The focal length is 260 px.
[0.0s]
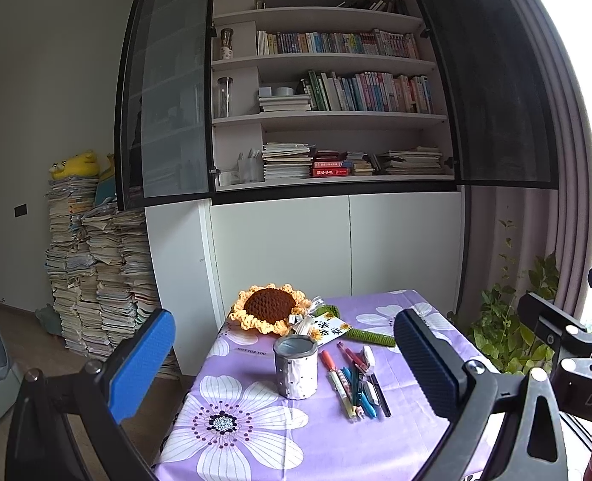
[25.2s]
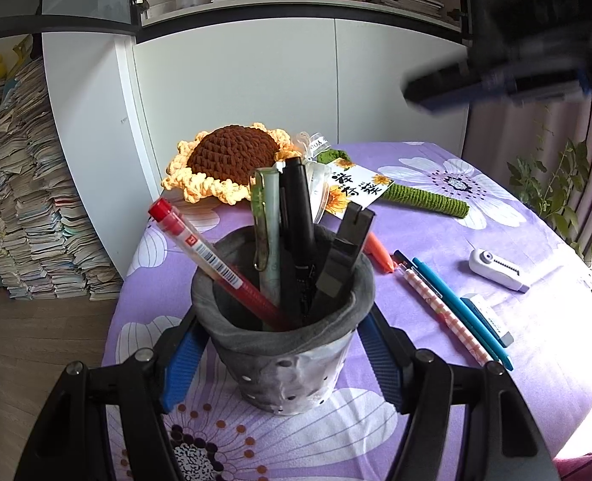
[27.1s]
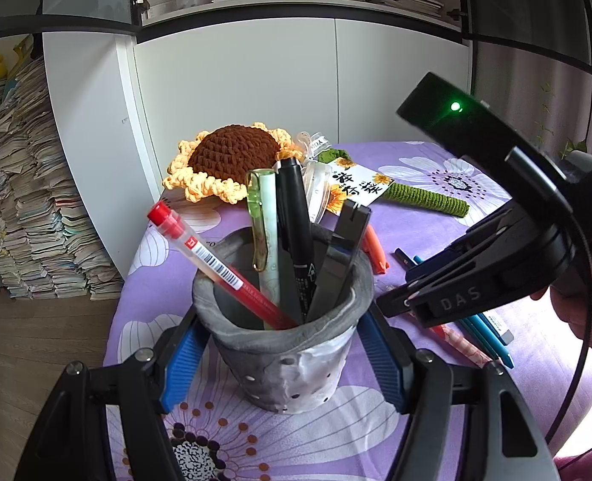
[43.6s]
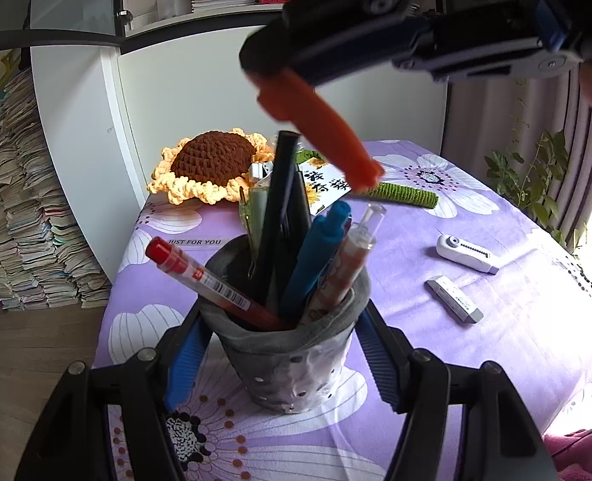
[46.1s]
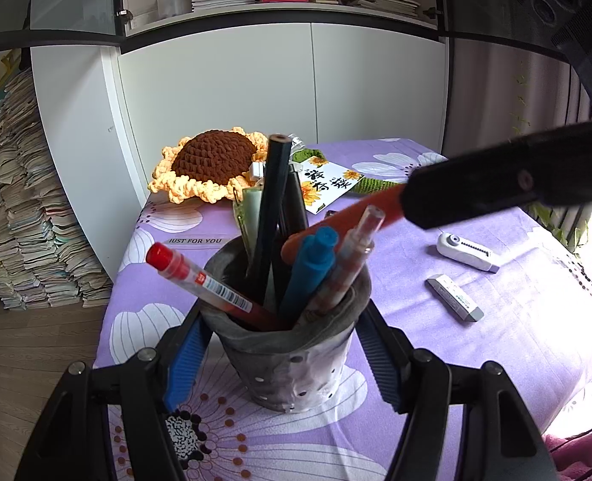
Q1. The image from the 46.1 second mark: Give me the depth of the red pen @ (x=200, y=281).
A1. 0.080 meters.

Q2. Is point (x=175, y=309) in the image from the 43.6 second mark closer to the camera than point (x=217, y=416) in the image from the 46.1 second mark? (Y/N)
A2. N.

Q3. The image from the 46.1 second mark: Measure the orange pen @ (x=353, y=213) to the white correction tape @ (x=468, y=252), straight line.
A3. 0.215 meters.

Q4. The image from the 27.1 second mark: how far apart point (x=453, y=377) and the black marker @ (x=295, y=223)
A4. 0.087 meters.

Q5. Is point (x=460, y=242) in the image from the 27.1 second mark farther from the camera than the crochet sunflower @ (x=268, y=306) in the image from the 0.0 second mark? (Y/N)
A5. N.

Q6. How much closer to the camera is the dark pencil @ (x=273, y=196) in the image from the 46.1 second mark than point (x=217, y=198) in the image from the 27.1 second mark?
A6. 0.269 meters.

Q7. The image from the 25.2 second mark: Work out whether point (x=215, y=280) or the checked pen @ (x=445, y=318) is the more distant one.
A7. The checked pen @ (x=445, y=318).

